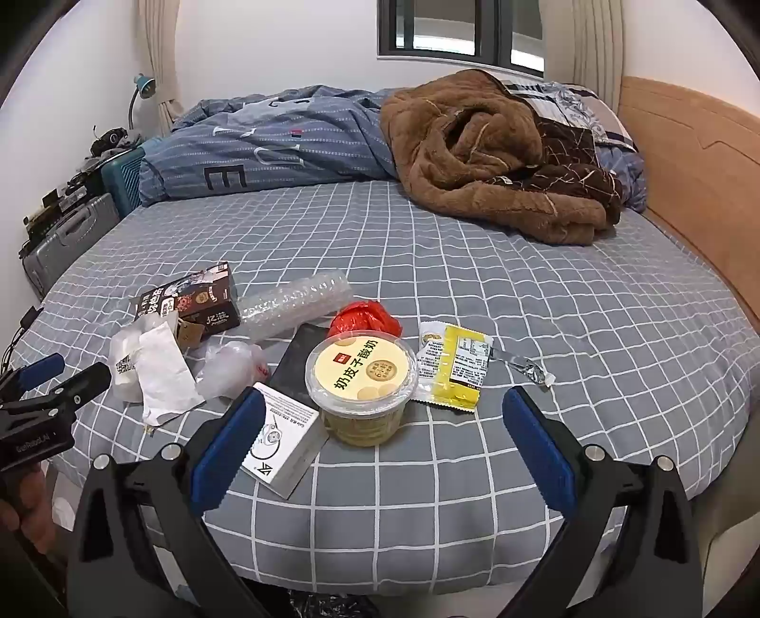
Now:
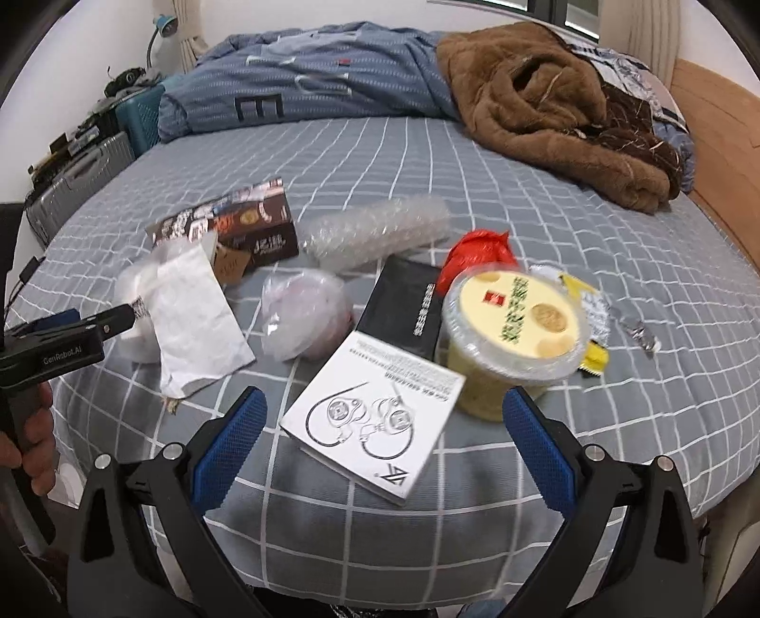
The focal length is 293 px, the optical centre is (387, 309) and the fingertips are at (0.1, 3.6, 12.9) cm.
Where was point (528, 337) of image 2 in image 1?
[355, 385]
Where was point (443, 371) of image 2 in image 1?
[306, 408]
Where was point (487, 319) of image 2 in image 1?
[329, 373]
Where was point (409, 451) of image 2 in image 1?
[275, 456]
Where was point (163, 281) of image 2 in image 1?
[143, 345]
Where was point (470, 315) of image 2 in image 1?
[317, 371]
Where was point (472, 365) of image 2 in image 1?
[317, 404]
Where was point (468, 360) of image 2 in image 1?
[314, 400]
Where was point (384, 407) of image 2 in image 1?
[266, 429]
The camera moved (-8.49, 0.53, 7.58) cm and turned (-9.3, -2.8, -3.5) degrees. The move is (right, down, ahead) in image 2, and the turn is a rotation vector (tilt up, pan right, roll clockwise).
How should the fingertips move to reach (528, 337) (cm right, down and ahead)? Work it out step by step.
Same point in image 1: (355, 385)
Lens distortion: too large to triangulate
Depth by eye ≈ 13.2 cm
Right of the camera ≈ 7.0 cm
Down from the camera ≈ 1.4 cm
From the fingertips = (right, down, depth) - fingertips = (7.0, 1.4, 13.2) - (0.1, 3.6, 12.9) = (6.9, -2.2, 0.3) cm
Between the fingers? no
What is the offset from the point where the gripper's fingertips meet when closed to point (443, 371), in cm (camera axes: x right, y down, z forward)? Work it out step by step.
Same point in image 1: (306, 408)
Lens distortion: too large to triangulate
Depth by eye ≈ 14.8 cm
Right of the camera = (x - centre x) * depth / focal length = (443 - 387) * 14.8 / 293 = 2.8 cm
Down from the camera = (y - centre y) * depth / focal length = (371 - 309) * 14.8 / 293 = 3.1 cm
From the fingertips = (right, down, depth) - fingertips = (2.8, 3.1, 14.8) - (0.1, 3.6, 12.9) = (2.7, -0.5, 1.9) cm
Between the fingers? no
